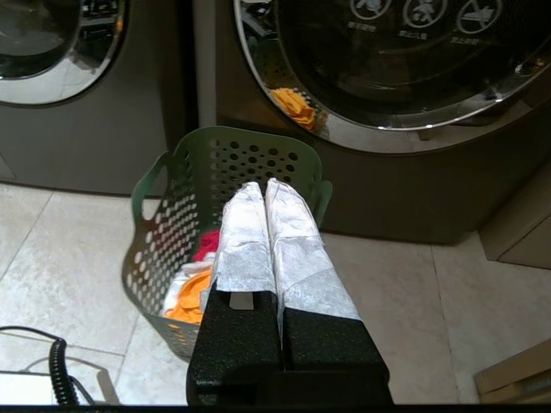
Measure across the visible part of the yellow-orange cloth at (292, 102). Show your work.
Real size ≈ 9.7 cm
Edges: (279, 88), (314, 126)
Apparent size = sqrt((314 - 279)^2 + (126 - 88)^2) = 52 px
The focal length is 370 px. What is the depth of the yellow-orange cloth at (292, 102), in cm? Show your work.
Distance from the camera = focal length * real size / apparent size = 370 * 9.7 / 52 = 69.0 cm
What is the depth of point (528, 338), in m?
0.805
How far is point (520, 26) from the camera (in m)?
0.521
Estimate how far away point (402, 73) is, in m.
0.599
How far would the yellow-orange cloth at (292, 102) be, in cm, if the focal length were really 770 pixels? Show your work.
Distance from the camera = focal length * real size / apparent size = 770 * 9.7 / 52 = 143.6 cm
